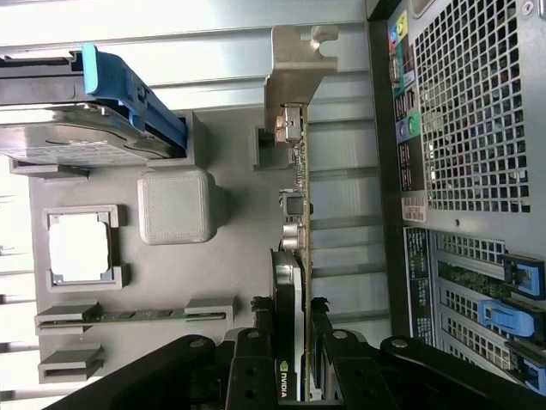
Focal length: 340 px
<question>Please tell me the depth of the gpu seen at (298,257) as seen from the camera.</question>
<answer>15 cm</answer>
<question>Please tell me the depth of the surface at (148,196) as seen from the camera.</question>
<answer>13 cm</answer>
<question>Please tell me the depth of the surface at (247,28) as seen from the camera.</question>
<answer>27 cm</answer>
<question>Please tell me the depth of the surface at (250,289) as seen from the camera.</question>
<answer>27 cm</answer>
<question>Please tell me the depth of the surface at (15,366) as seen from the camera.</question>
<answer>28 cm</answer>
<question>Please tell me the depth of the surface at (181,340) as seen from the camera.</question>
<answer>10 cm</answer>
